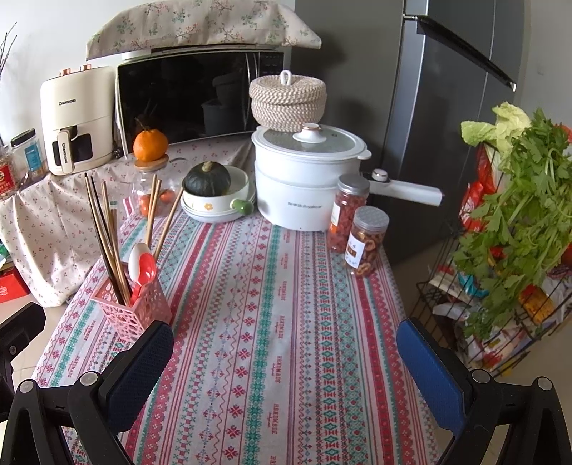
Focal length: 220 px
Q1. From the camera's point of view, is point (309, 51) more than 170 centimeters away?
A1. Nope.

Q2. As seen in the photo, which lies farther from the camera: point (215, 278) or point (256, 37)?
A2. point (256, 37)

Q3. Camera-to-point (233, 47) range, in cm? A rough figure will do. Number only.
A3. 54

Q4. Quick check: how far is point (256, 37) from point (471, 81), in cm? A rough figure will do. Number only.
A4. 69

Q5. What distance separates point (283, 268) from the camera, in cm? A rough figure will do. Number only.
A5. 48

